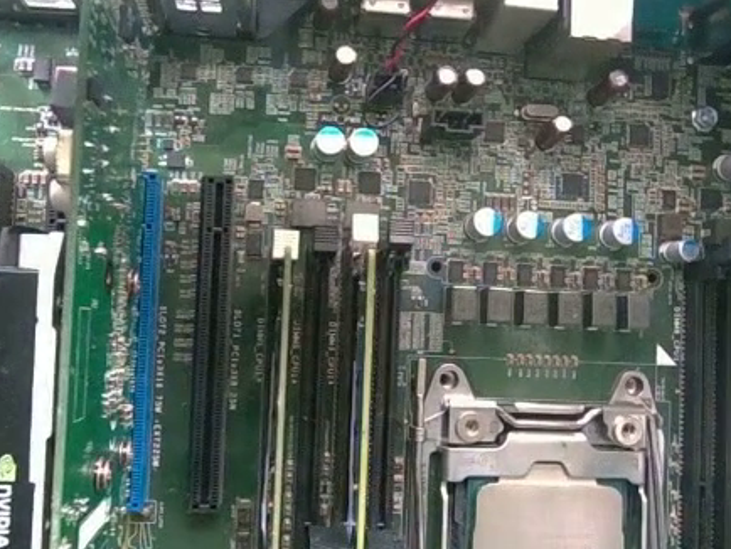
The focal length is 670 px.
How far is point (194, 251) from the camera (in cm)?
18.8
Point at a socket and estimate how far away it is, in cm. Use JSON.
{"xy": [549, 536], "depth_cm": 18.6}
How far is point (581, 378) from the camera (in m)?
0.195
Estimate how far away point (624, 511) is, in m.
0.190
